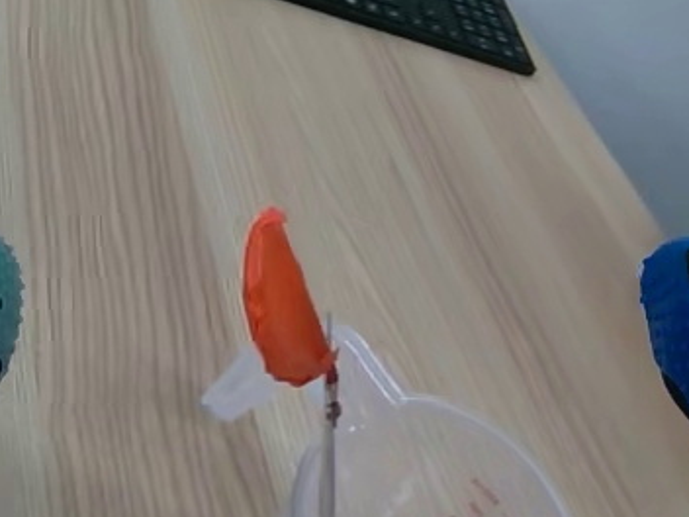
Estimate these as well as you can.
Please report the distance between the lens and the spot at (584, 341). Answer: Somewhere near 0.454 meters.
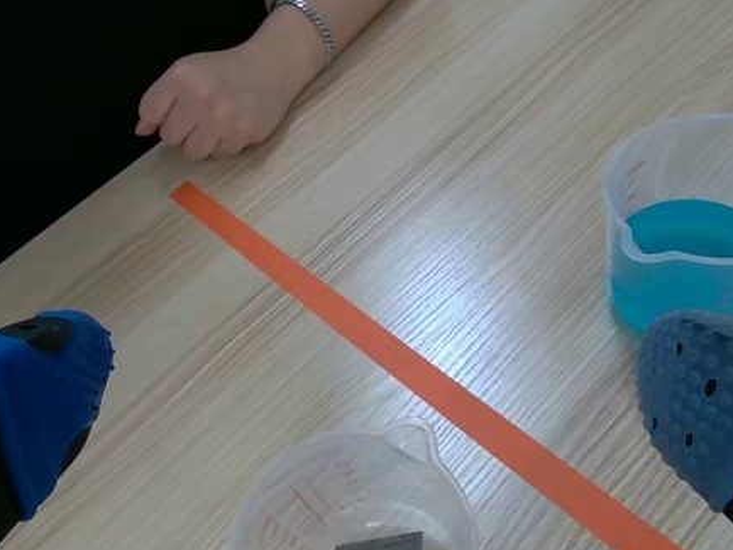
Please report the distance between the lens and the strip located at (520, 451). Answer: Somewhere near 0.335 meters.
